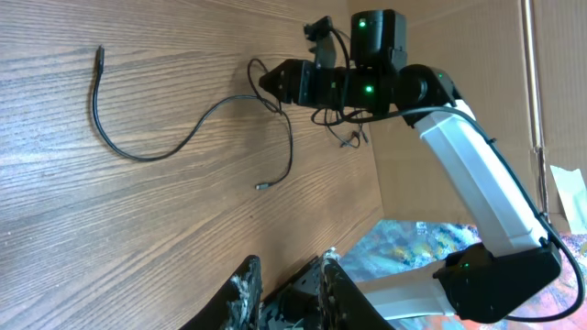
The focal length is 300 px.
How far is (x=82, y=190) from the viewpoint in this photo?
1.239 ft

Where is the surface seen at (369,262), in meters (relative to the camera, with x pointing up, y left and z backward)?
(-0.377, -0.289, -1.151)

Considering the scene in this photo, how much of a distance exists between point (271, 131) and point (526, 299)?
1.617 ft

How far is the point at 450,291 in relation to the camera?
354mm

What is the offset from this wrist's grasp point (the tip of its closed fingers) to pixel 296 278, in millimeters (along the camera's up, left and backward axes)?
(-215, -6, -561)

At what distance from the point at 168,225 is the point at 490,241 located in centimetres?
43.8

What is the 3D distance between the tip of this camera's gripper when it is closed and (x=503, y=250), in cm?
34.3

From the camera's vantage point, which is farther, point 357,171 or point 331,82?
point 357,171

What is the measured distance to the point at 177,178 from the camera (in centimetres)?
47.6

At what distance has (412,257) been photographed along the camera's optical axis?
3.384 ft

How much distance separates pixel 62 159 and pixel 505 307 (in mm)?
546

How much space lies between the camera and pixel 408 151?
3.079 feet

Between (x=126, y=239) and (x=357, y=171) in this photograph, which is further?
(x=357, y=171)

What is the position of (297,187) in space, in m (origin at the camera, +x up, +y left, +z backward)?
(-0.052, -0.007, -0.698)

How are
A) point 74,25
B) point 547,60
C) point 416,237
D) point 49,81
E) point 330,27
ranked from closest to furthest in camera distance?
point 49,81 < point 74,25 < point 330,27 < point 547,60 < point 416,237

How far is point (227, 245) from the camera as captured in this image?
54.1 centimetres

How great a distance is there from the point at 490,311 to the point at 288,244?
405 mm

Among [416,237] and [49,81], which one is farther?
[416,237]

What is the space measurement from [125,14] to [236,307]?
50.5cm

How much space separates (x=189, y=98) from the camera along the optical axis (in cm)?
50.2

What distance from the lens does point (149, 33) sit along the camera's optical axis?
0.457 metres

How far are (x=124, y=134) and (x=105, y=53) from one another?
0.113m

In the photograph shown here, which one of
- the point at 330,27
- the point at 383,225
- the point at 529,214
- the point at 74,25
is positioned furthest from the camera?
the point at 383,225

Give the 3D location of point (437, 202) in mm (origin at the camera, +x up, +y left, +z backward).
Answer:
(-114, -442, -921)

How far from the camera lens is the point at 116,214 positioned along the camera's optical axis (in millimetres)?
406

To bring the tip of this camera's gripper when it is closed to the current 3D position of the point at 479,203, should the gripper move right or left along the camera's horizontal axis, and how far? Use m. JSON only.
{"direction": "right", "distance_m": 0.215}

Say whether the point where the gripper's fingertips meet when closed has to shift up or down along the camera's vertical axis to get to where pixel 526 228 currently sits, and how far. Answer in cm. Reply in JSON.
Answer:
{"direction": "down", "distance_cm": 3.5}
